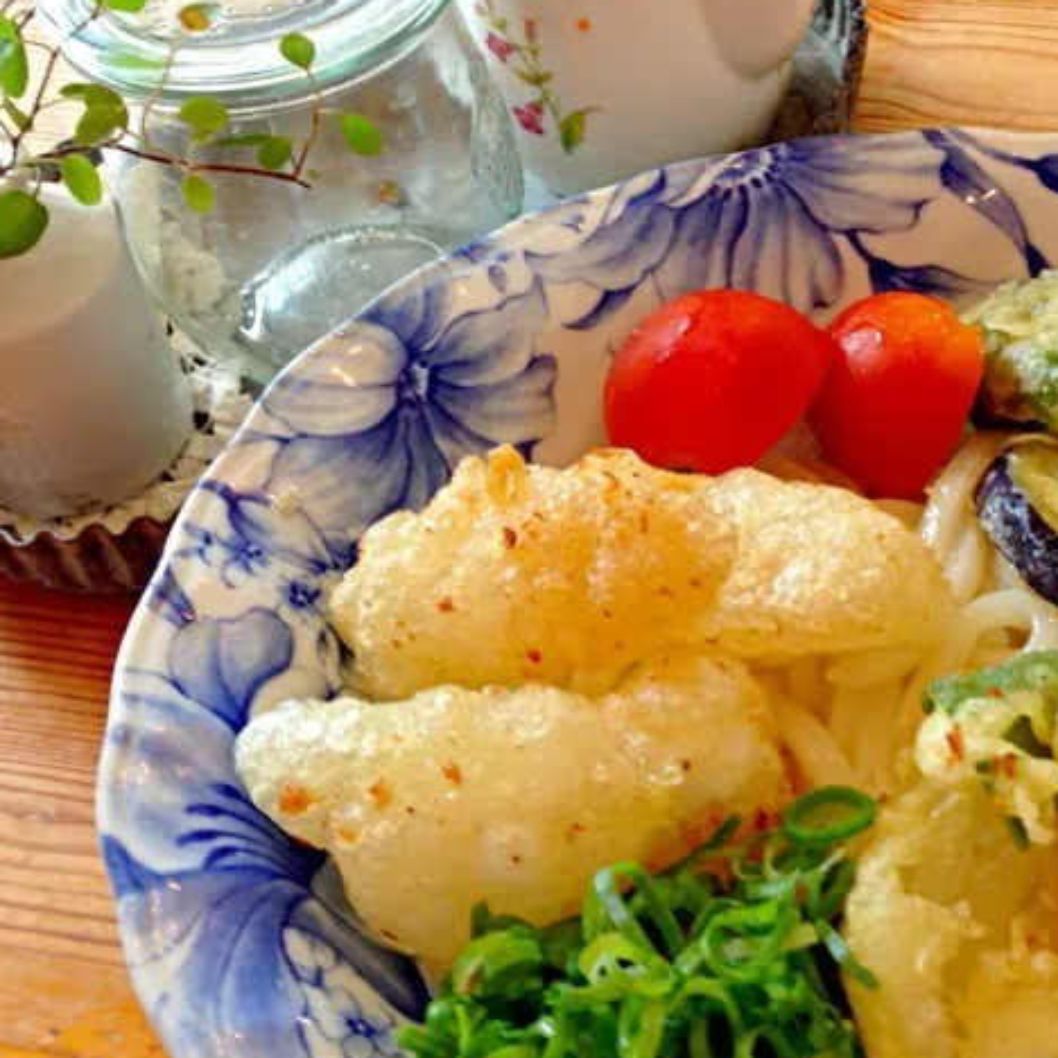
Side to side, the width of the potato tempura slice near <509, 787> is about 3cm.
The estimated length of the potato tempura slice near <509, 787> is 8cm.
